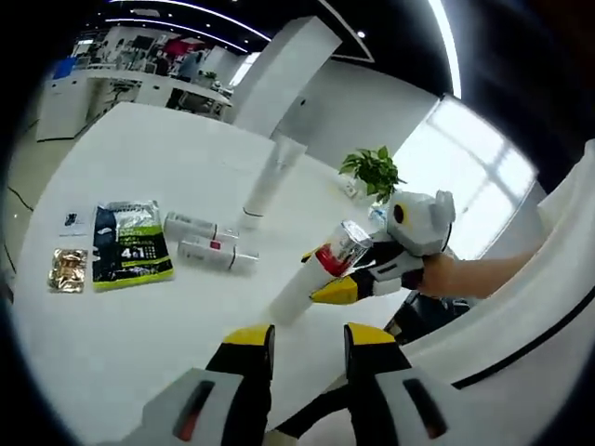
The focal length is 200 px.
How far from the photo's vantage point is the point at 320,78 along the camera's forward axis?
111.67 inches

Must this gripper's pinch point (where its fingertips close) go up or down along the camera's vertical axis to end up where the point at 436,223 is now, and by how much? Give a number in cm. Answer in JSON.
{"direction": "up", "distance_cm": 6.4}

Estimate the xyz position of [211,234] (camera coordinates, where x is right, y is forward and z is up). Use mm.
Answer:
(-142, 270, 1)

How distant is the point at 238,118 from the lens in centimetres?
227.3

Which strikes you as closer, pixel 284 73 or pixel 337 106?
pixel 284 73

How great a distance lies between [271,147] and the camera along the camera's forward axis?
3.226 feet

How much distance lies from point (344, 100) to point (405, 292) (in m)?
3.15

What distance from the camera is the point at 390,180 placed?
40.84 inches

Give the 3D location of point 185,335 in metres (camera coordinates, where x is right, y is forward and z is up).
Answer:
(-0.132, 0.164, -0.110)

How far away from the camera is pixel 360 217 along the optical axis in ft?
3.02

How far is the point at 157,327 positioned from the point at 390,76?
3.58 metres

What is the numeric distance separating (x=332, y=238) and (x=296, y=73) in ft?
9.70

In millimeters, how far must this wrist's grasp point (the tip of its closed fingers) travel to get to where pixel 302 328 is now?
170

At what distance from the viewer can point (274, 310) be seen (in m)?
0.26

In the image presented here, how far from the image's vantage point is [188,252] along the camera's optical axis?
0.760 feet

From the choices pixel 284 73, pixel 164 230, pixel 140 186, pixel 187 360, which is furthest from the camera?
pixel 284 73

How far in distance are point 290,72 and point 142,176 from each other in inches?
108.86

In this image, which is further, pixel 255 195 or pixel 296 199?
pixel 296 199

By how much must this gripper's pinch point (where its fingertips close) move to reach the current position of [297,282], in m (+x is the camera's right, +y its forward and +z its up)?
(-0.008, 0.107, -0.007)

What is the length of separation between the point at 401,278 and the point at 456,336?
107 mm

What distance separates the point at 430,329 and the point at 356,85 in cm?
343.3

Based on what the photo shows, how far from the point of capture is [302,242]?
1.489ft

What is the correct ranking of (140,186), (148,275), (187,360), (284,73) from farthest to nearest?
(284,73)
(140,186)
(148,275)
(187,360)

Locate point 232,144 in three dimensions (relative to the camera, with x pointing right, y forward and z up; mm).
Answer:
(-297, 693, 367)

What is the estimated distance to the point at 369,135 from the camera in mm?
2449

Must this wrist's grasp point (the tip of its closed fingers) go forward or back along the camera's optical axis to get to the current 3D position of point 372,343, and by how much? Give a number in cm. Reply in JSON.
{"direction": "back", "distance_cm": 4.2}

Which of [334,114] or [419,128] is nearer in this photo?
[419,128]
